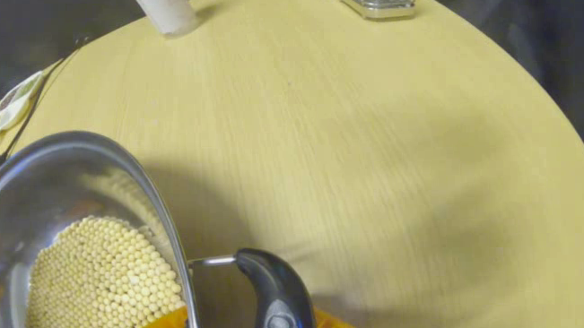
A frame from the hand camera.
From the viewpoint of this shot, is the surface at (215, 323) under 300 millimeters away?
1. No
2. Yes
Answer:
2. Yes
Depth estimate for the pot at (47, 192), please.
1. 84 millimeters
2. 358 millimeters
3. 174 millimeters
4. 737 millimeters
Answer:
3. 174 millimeters
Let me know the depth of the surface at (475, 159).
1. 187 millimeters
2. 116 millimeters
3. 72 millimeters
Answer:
1. 187 millimeters
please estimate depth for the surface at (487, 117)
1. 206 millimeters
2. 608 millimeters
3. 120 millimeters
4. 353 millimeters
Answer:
1. 206 millimeters
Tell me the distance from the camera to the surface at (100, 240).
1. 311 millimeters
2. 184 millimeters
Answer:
2. 184 millimeters
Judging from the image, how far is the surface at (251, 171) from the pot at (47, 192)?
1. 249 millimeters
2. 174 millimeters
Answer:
2. 174 millimeters
